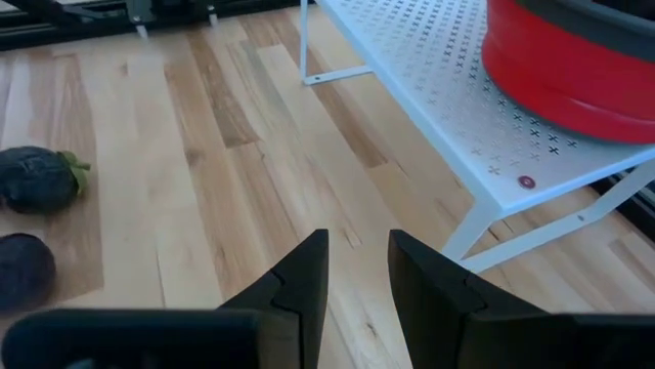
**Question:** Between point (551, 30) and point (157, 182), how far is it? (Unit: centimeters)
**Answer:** 34 centimeters

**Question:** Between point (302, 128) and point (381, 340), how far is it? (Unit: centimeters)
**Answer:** 24 centimeters

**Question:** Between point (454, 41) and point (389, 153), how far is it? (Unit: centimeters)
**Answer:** 14 centimeters

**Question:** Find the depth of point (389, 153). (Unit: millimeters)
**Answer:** 381 millimeters

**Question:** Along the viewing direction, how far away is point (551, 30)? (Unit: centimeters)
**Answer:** 16 centimeters

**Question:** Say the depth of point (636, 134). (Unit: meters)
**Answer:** 0.19 meters

